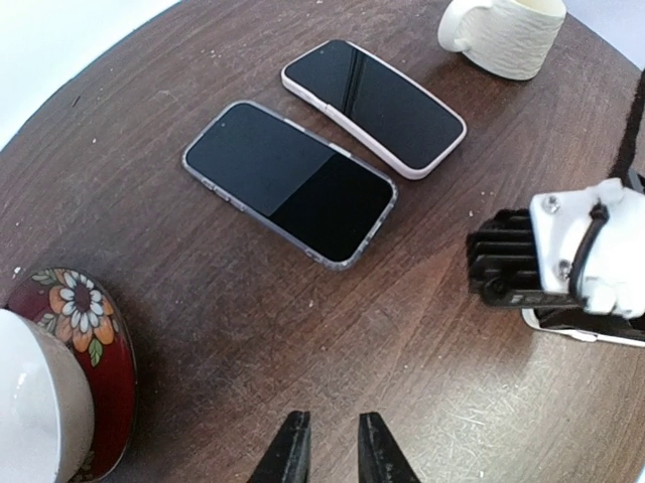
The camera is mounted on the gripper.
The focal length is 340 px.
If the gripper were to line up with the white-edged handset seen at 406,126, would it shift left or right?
right

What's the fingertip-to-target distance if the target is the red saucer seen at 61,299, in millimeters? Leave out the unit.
227

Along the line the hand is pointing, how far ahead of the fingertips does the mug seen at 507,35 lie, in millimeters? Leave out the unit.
231

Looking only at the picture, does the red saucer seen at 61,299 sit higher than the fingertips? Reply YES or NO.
YES

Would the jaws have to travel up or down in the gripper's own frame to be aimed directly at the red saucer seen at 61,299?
down

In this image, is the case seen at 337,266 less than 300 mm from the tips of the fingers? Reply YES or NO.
YES

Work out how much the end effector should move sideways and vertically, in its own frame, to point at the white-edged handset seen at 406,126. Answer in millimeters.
54 right and 74 up

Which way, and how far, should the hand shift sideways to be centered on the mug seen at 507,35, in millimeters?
154 right

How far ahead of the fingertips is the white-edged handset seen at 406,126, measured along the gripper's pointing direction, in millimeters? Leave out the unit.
196

